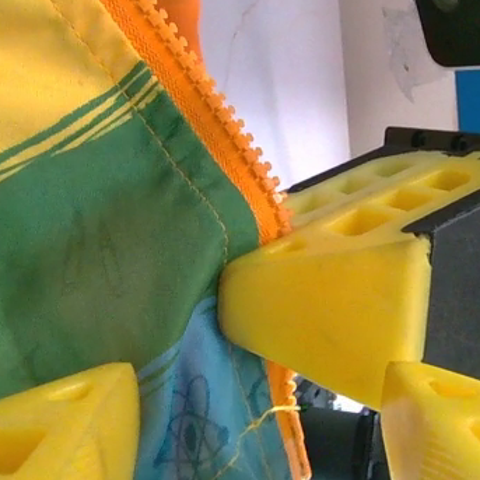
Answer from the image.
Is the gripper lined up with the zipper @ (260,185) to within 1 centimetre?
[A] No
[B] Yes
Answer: [A]
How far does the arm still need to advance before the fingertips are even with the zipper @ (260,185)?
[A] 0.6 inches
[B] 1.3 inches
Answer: [B]
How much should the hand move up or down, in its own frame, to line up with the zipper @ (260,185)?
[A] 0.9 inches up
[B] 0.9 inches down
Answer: [A]
